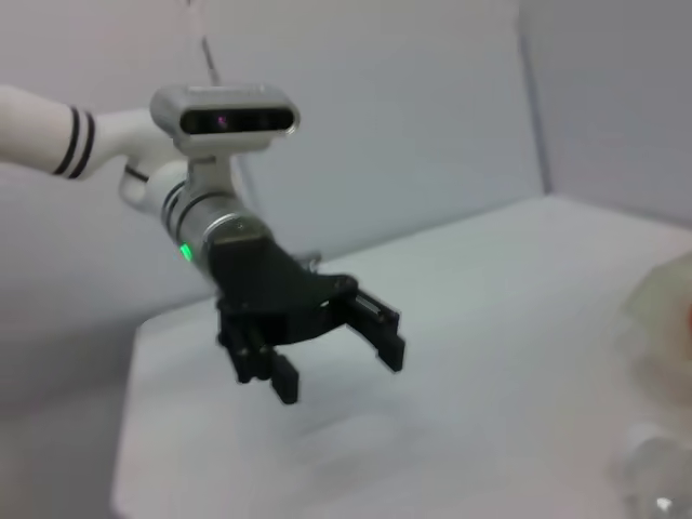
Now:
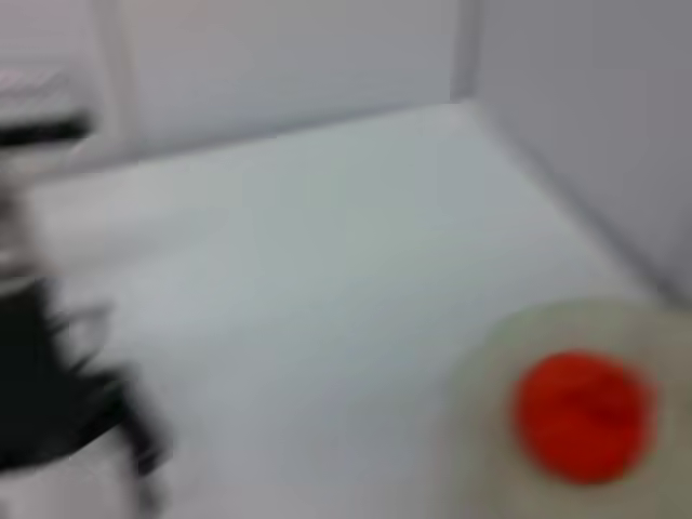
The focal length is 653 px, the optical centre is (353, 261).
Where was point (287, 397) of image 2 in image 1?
[431, 399]
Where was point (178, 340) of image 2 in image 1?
[321, 382]
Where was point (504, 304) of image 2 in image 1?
[617, 310]
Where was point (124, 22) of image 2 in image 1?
[243, 181]
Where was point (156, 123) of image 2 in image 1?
hidden
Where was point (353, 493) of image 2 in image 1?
[516, 447]
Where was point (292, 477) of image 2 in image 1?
[454, 446]
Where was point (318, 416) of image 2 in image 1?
[465, 406]
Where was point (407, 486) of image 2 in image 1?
[568, 434]
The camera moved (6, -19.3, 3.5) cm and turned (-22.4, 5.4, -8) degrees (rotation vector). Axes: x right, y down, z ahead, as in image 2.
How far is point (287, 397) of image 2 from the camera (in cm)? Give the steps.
Same point in image 1: (431, 399)
Lens distortion: small
With the camera's turn undone = (431, 399) rotated by (22.4, -5.4, 8) degrees = (366, 146)
Parallax in y = 146 − 397 = -251 px
Pixels from centre = 146 − 261 = -115 px
Depth = (focal length × move down − pixels from centre × move ahead) ÷ parallax = (653 × (-19.3) − (-115) × 3.5) ÷ (-251) = (-12602.9 − (-402.5)) ÷ (-251) = -12200.4 ÷ (-251) = 48.6 cm
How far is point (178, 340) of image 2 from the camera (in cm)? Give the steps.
Same point in image 1: (321, 382)
Lens distortion: small
With the camera's turn undone = (321, 382) rotated by (22.4, -5.4, 8) degrees = (259, 114)
Parallax in y = 114 − 340 = -226 px
Pixels from centre = 114 − 261 = -147 px
Depth = (focal length × move down − pixels from centre × move ahead) ÷ parallax = (653 × (-19.3) − (-147) × 3.5) ÷ (-226) = (-12602.9 − (-514.5)) ÷ (-226) = -12088.4 ÷ (-226) = 53.5 cm
